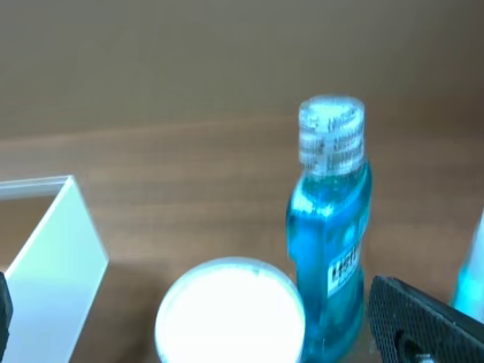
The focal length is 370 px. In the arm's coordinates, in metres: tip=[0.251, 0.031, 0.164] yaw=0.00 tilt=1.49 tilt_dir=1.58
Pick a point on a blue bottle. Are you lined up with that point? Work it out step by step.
Blue bottle: at (331, 195)
Spot straight below the gripper: below the image
Offset right in the image ≈ 0.060 m
Offset up in the image ≈ 0.087 m
Image right, in the arm's axes = (cos(yaw), sin(yaw)) = (cos(0.00), sin(0.00)) = (1.000, 0.000)
Image up, in the arm's axes = (-sin(yaw), cos(yaw)) = (0.000, 1.000)
Move = offset right × image right + offset up × image up = 0.060 × (1.000, 0.000) + 0.087 × (0.000, 1.000) = (0.060, 0.087) m
New position = tip + move = (0.251, 0.031) + (0.060, 0.087) = (0.311, 0.118) m
Length of the move = √(0.060² + 0.087²) = 0.106 m
Lined up (within 0.02 m)? 0.106 ≥ 0.02, so no
